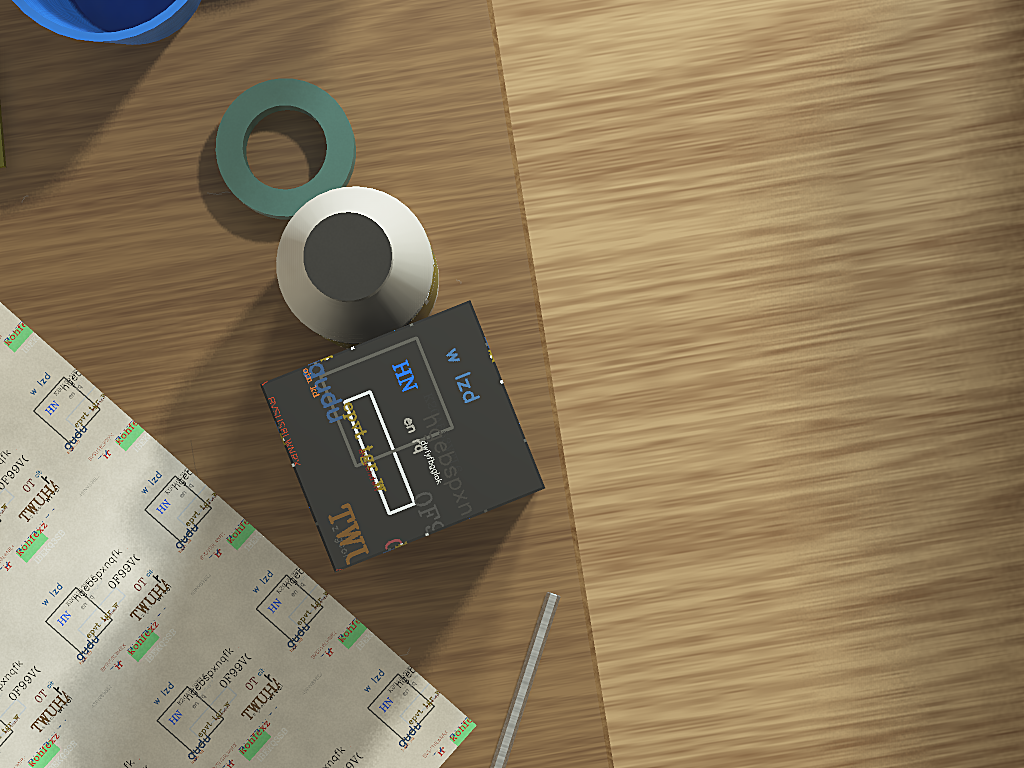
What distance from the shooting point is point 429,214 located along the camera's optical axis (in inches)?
53.97

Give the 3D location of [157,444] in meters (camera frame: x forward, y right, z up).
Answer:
(1.369, -0.136, -0.023)

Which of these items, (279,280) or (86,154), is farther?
(86,154)

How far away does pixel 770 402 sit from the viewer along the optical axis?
2.157 m

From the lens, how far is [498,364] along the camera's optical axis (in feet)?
4.494

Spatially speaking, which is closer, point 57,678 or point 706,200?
point 57,678

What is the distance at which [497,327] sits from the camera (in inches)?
53.94

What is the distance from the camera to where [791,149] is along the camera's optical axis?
2.160 m

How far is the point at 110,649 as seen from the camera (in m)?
1.367

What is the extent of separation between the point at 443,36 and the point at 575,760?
28.3cm

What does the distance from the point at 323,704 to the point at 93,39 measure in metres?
0.278

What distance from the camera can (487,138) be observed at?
137.2cm

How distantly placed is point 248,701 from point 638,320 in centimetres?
82.6

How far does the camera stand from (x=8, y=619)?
136.8 centimetres

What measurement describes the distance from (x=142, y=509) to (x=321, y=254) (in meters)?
0.204

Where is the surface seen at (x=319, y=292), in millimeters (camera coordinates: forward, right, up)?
(1227, -66, 31)

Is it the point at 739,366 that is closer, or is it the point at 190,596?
the point at 190,596
